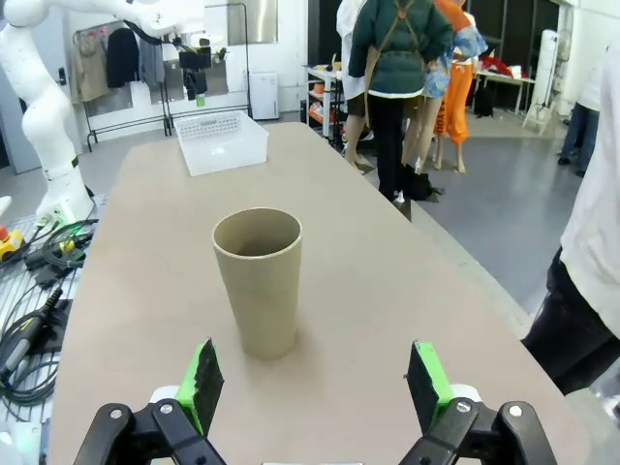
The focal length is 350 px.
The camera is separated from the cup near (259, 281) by 308 mm.
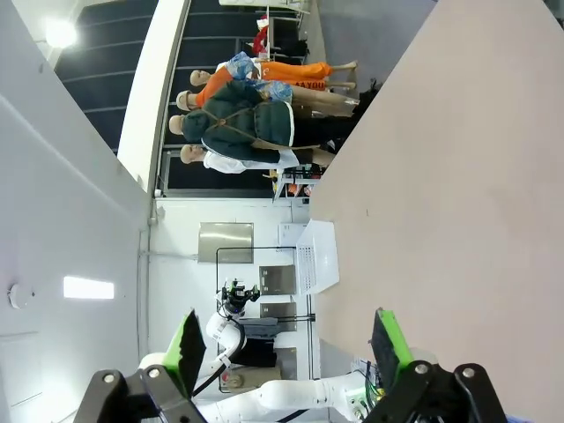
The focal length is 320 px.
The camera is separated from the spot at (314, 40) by 4339 mm.
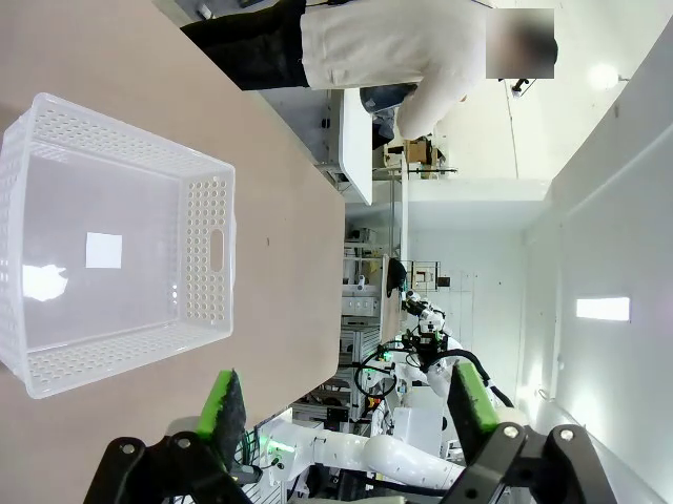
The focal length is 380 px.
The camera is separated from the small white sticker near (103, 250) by 337 mm.
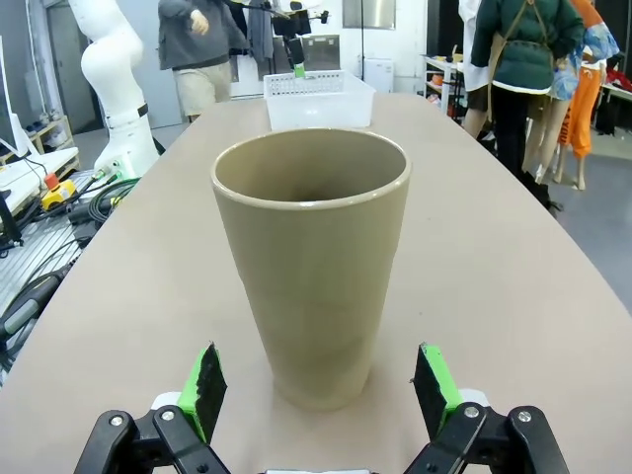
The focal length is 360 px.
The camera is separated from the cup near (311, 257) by 130 mm.
